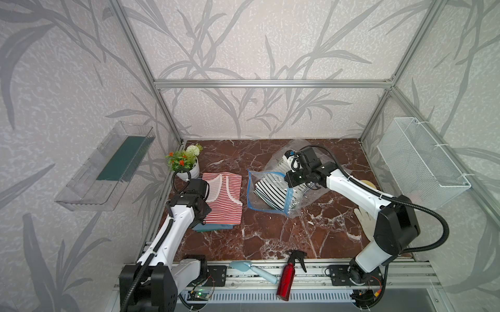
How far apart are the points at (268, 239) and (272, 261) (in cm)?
8.8
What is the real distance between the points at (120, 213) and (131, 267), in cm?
47.8
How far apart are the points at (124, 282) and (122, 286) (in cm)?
1.2
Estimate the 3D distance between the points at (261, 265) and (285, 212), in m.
0.236
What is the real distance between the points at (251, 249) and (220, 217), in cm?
18.9
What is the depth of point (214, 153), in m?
1.167
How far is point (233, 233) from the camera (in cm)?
86.1
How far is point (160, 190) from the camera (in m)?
1.056
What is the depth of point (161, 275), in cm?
38.9
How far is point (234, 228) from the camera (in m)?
0.870
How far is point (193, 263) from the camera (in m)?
0.629
